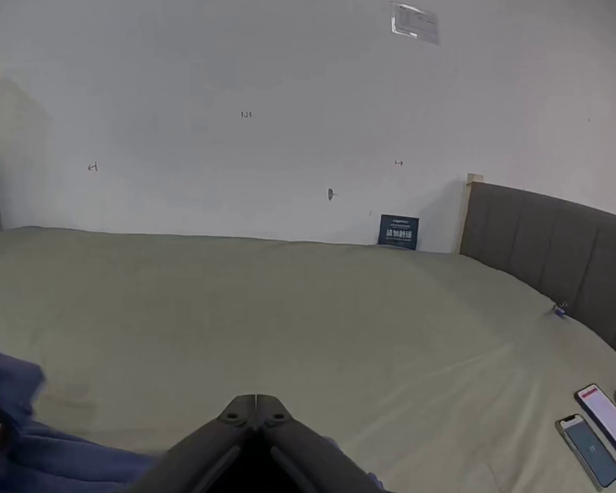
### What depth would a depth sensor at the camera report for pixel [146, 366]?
Close to 34.0 cm.

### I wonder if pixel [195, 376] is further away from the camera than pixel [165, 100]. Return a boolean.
False

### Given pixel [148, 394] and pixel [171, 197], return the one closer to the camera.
Pixel [148, 394] is closer to the camera.

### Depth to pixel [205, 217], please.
I'd estimate 110.9 cm.

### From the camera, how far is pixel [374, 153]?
Estimated at 113.7 cm.

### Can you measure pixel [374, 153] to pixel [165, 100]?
I get 82.9 cm.

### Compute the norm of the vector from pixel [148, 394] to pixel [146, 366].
It's about 5.5 cm.

